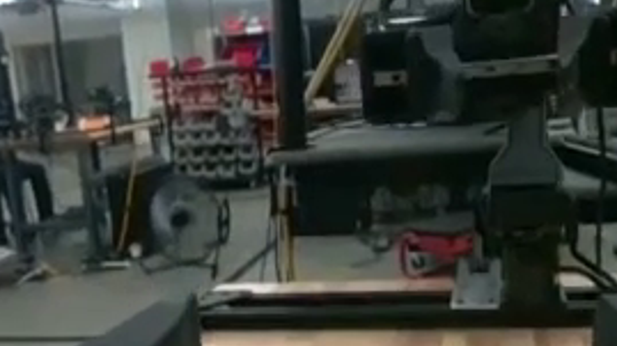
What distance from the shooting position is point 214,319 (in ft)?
2.59

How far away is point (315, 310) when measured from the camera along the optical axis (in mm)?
774

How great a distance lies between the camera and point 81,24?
4.80 m

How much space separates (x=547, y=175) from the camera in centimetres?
69.0

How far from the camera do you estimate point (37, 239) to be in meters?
4.20

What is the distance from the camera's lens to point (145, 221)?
3.86 meters

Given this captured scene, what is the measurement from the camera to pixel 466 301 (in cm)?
75.0

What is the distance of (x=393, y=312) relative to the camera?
0.75 metres

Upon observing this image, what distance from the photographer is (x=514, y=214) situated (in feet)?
2.29
